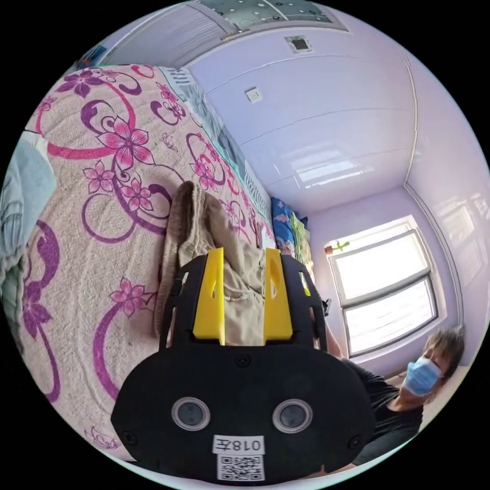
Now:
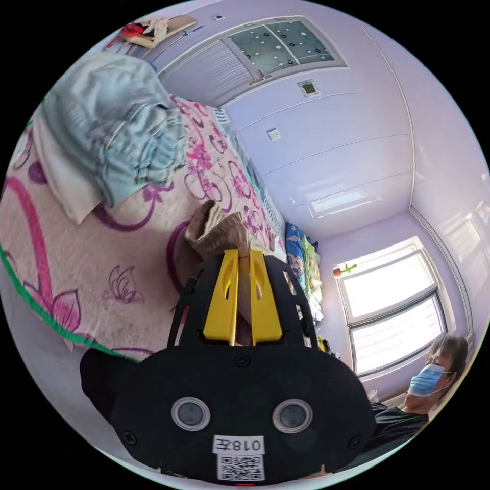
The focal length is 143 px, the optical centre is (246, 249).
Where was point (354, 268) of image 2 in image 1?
[347, 246]
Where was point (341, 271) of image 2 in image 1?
[333, 248]
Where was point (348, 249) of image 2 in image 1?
[340, 224]
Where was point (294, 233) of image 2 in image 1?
[281, 211]
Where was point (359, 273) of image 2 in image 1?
[352, 252]
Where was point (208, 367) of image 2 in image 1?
on the gripper
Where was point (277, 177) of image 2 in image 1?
[259, 147]
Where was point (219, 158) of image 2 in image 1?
[168, 133]
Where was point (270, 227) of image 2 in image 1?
[255, 212]
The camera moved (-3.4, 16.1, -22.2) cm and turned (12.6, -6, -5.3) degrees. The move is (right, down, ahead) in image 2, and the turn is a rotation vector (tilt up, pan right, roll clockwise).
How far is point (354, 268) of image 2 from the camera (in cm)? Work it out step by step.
Same point in image 1: (347, 246)
Lens distortion: too large to triangulate
Depth by eye ≈ 169.9 cm
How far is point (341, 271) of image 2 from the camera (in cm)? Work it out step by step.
Same point in image 1: (333, 248)
Lens distortion: too large to triangulate
Depth by eye ≈ 178.0 cm
